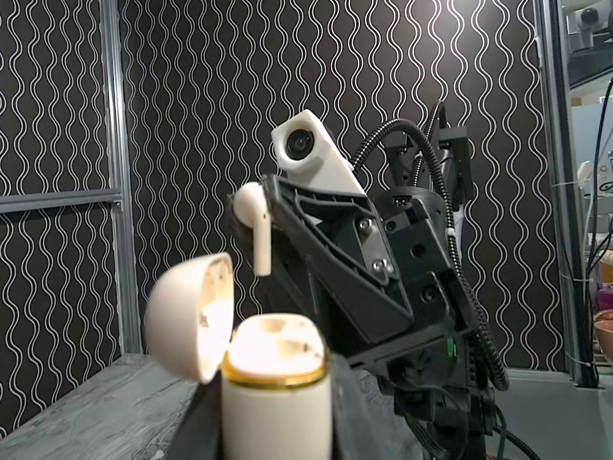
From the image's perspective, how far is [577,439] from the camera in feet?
1.990

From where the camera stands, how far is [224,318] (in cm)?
8.7

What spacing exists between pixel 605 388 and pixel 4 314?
112.3cm

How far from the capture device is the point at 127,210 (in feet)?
3.191

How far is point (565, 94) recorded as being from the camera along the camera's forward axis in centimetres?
66.5

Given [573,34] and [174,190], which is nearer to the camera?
[573,34]

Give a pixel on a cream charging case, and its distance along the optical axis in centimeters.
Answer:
(275, 407), 6.8 centimeters

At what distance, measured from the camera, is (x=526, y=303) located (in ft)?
2.537

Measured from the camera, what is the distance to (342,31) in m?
0.760

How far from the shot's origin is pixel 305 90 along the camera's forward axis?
2.626 feet

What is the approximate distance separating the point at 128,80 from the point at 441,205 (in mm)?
956

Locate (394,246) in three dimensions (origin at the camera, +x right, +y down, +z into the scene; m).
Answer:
(0.043, 0.006, 0.185)

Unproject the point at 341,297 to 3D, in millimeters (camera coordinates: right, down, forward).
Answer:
(13, 24, 148)

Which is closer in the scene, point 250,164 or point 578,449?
point 578,449

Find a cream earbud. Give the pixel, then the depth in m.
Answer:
[262, 235], 0.129 m

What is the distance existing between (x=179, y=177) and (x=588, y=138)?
893 millimetres

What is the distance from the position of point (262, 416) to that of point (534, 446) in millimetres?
677

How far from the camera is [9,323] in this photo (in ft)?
2.311

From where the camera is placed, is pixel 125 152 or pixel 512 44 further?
pixel 125 152
